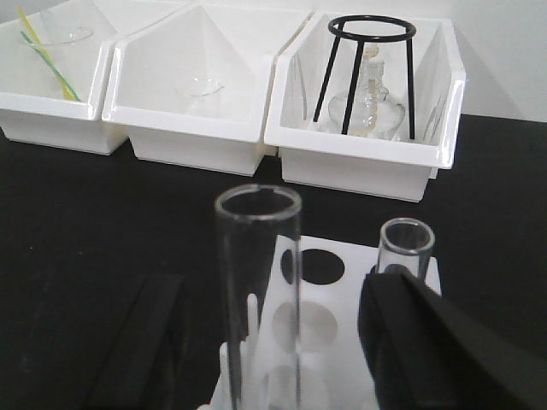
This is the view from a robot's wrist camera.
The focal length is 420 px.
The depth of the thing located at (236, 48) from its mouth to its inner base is 10.7 cm.
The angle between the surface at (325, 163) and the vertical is 13°.
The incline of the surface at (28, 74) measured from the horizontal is 77°.
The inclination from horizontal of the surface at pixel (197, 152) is 80°.
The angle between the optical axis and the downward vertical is 53°.
